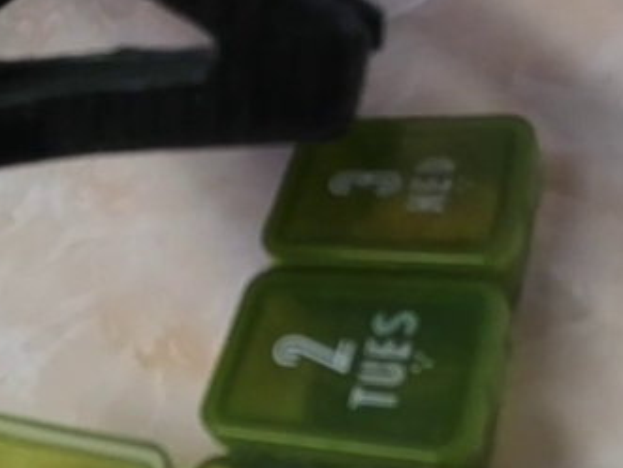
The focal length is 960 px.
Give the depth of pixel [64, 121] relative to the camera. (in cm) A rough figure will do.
11 cm

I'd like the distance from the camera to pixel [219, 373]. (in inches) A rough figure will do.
5 in

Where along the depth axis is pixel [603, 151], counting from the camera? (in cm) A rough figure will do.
17 cm

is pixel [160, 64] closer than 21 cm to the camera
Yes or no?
Yes

